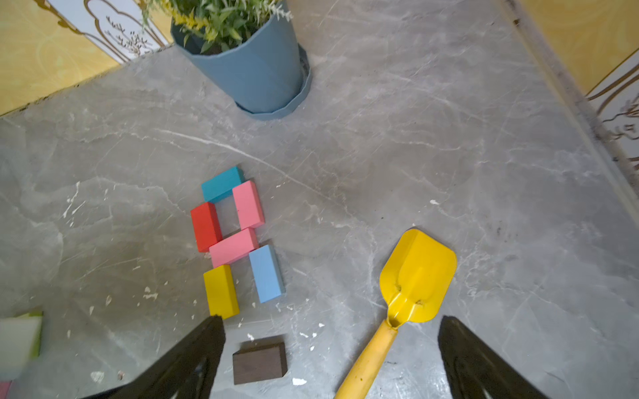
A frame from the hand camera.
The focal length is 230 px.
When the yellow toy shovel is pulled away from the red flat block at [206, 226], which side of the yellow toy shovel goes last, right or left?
Left

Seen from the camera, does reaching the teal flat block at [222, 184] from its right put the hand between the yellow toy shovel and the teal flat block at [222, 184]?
Yes

